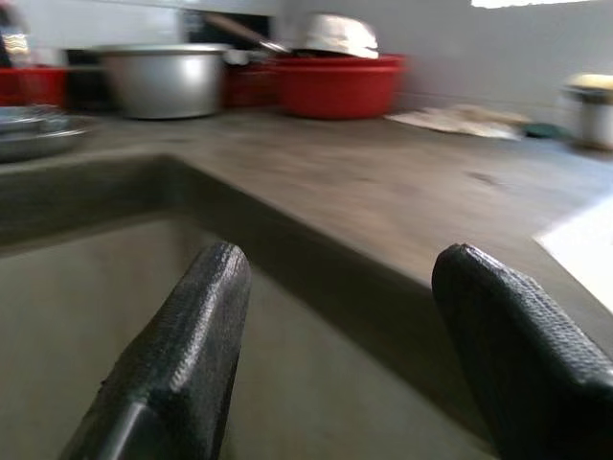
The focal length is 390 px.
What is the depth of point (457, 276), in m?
0.089
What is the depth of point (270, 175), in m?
0.382
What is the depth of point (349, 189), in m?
0.345
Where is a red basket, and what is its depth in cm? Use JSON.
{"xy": [48, 88], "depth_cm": 68.5}
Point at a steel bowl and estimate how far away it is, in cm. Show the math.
Location: (330, 33)
Edge pixels: (305, 29), (375, 39)
Size in the image = sqrt((375 - 305)^2 + (39 - 29)^2) = 71 px
Actual size: about 13.0 cm
Depth = focal length * actual size / size in the image = 390 * 13.0 / 71 = 71.4 cm
